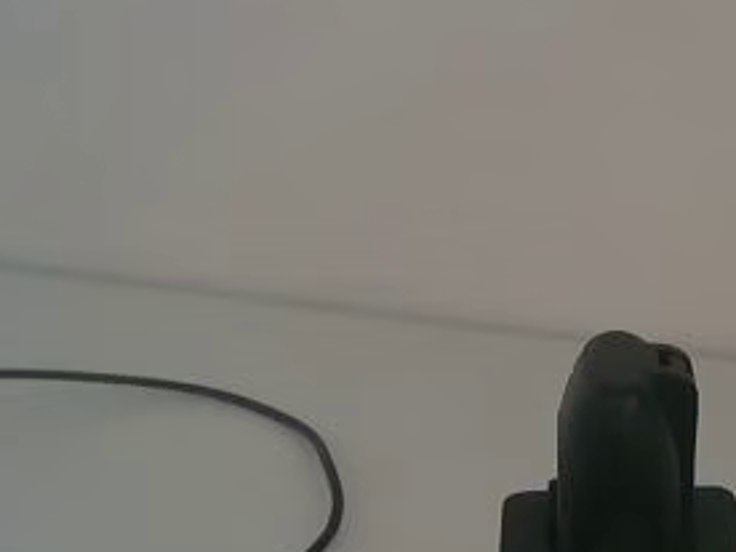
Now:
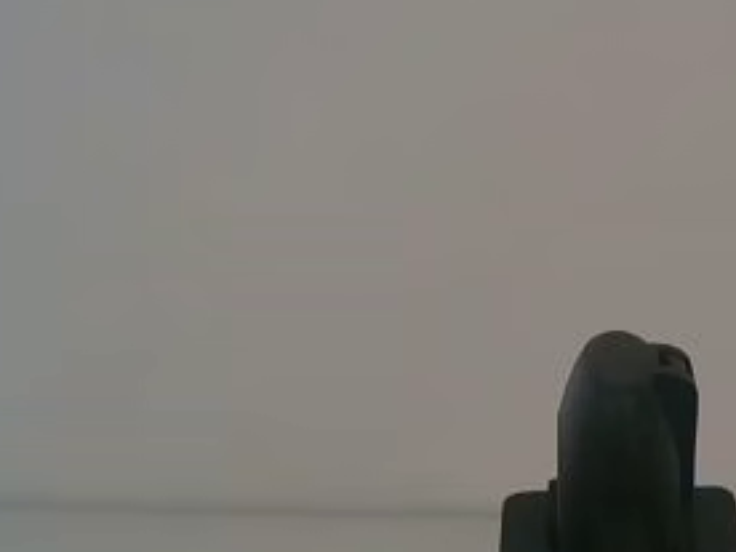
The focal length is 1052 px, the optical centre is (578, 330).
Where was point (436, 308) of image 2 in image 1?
[449, 102]
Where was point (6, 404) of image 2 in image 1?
[6, 154]
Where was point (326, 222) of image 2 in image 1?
[348, 0]
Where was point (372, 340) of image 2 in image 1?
[381, 129]
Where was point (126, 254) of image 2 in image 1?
[140, 11]
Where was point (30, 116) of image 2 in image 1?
out of view
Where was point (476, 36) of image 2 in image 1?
out of view
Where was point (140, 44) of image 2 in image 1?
out of view
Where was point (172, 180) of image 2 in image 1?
out of view
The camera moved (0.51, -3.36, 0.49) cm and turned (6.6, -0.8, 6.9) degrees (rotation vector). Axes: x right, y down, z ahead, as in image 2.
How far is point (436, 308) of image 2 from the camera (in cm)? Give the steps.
Same point in image 1: (449, 102)
Lens distortion: small
Without the rotation = (449, 102) rotated by (-6.6, 0.8, -6.9) degrees = (447, 242)
Shift in y = 242 - 308 = -66 px
Pixels from centre = 242 - 330 = -88 px
Depth = (focal length × move down - pixels from centre × move ahead) / shift = (1052 × (-3.36) - (-88) × 0.49) / (-66) = (-3534.72 - (-43.12)) / (-66) = -3491.6 / (-66) = 52.9 cm
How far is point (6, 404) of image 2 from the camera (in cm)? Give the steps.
Same point in image 1: (6, 154)
Lens distortion: small
Without the rotation = (6, 154) rotated by (-6.6, 0.8, -6.9) degrees = (20, 345)
Shift in y = 345 - 404 = -59 px
Pixels from centre = 345 - 330 = 15 px
Depth = (focal length × move down - pixels from centre × move ahead) / shift = (1052 × (-3.36) - 15 × 0.49) / (-59) = (-3534.72 - 7.35) / (-59) = -3542.07 / (-59) = 60.0 cm
